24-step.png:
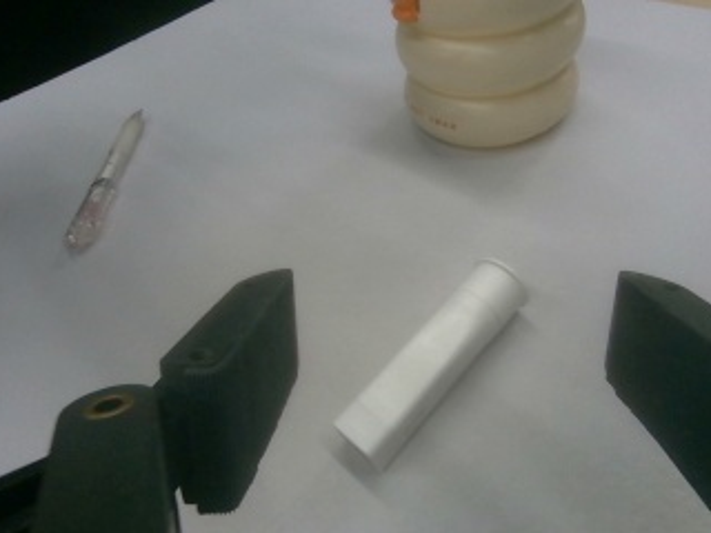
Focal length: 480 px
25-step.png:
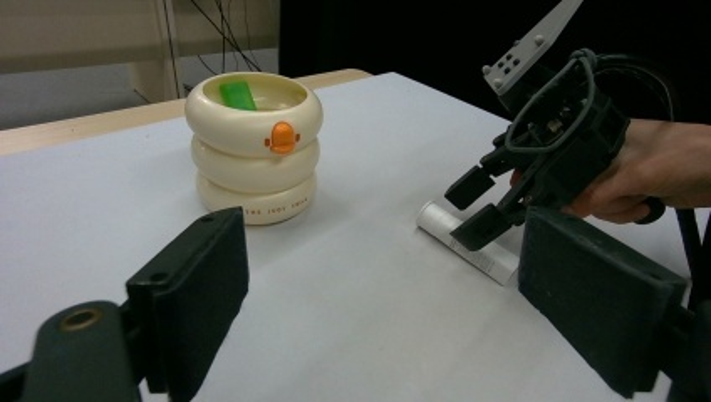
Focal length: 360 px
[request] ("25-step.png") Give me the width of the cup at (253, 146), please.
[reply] 0.095 m wide.
